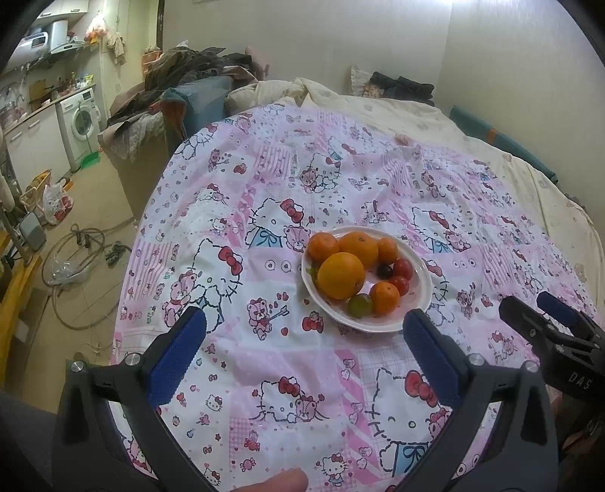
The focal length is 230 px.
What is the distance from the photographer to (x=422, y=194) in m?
0.507

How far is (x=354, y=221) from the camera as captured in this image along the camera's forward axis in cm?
40.8

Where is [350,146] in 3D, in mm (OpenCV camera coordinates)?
(141, -290, 651)

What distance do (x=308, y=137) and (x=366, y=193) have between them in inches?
9.90

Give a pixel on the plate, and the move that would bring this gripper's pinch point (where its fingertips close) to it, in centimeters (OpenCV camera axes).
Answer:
(421,299), offset (16.9, 4.6, 16.7)

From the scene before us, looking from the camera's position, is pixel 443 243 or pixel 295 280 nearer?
pixel 295 280

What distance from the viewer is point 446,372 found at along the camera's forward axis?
0.061m

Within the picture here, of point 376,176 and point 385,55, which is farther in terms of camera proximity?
point 385,55

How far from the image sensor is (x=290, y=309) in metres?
0.280

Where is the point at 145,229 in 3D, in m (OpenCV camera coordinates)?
(-0.265, -0.023, 0.325)

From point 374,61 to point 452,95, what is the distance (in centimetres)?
61.4

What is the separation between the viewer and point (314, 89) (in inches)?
34.34

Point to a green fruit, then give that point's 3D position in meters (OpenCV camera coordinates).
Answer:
(360, 305), at (0.072, 0.079, 0.284)

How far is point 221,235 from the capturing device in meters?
0.335

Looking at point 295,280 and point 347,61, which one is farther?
point 347,61

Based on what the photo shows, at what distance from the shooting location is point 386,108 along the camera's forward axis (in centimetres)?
110.5

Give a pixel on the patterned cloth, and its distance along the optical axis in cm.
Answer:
(264, 189), 45.8 cm

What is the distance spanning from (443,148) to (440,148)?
2.0cm

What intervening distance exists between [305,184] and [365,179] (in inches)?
5.69

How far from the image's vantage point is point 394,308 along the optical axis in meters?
0.286
